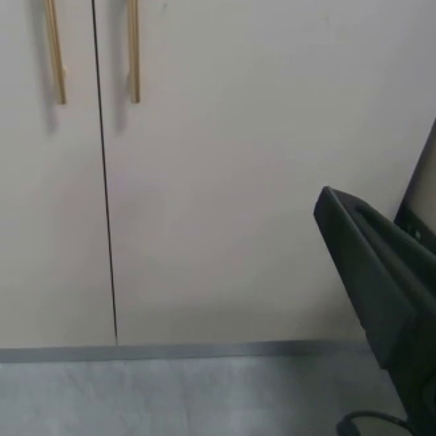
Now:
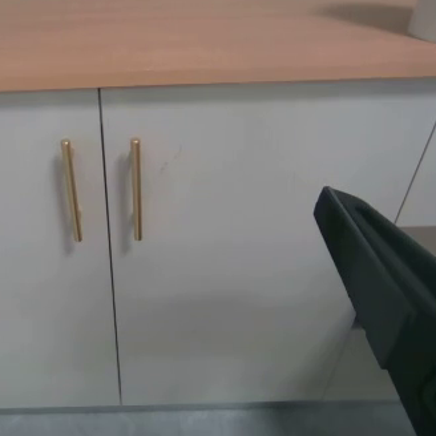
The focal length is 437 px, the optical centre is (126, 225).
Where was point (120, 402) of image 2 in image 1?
[116, 342]
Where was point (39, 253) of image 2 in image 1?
[16, 130]
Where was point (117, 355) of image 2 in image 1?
[111, 279]
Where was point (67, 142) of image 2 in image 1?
out of view
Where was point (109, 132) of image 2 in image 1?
out of view
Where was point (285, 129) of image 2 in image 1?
out of view
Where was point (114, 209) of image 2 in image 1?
[106, 65]
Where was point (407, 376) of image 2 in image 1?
on the gripper
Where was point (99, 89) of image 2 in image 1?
out of view
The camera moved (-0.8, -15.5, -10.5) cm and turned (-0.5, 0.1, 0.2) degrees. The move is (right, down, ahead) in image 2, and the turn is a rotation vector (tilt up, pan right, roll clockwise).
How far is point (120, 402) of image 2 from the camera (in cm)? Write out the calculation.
Match in image 1: (116, 342)
Lens distortion: small
With the camera's turn undone = (116, 342) rotated by (0.5, -0.1, -0.2) degrees = (116, 338)
Parallax in y = 338 - 402 = -64 px
Pixels from centre = 338 - 225 = 113 px
Depth = (focal length × move down - pixels from centre × move ahead) / parallax = (437 × (-15.5) - 113 × (-10.5)) / (-64) = (-6773.5 - (-1186.5)) / (-64) = -5587 / (-64) = 87.3 cm
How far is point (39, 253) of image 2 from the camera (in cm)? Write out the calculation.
Match in image 1: (16, 130)
Lens distortion: small
With the camera's turn undone = (16, 130) rotated by (0.5, -0.1, -0.2) degrees = (15, 126)
Parallax in y = 126 - 253 = -127 px
Pixels from centre = 126 - 225 = -99 px
Depth = (focal length × move down - pixels from centre × move ahead) / parallax = (437 × (-15.5) - (-99) × (-10.5)) / (-127) = (-6773.5 - 1039.5) / (-127) = -7813 / (-127) = 61.5 cm
